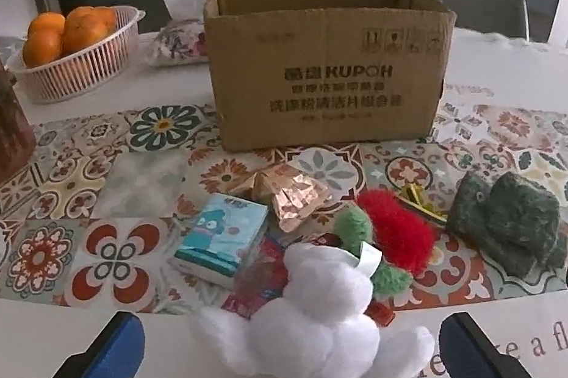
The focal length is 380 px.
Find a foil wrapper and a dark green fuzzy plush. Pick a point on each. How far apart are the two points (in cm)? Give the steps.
Foil wrapper: pixel (296, 193), depth ≈ 32.6 cm
Dark green fuzzy plush: pixel (509, 224), depth ≈ 29.5 cm
Gap in the image plane ≈ 19.3 cm
Depth gap = 32.6 − 29.5 = 3.1 cm
Straight-line distance = √(gap in the image plane² + depth gap²) = √(19.3² + 3.1²) = 19.5 cm
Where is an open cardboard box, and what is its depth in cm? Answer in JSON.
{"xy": [326, 65], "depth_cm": 32.6}
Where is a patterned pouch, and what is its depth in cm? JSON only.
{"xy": [177, 44], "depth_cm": 51.8}
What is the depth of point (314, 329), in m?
0.204
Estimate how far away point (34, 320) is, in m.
0.266
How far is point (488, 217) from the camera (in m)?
0.303
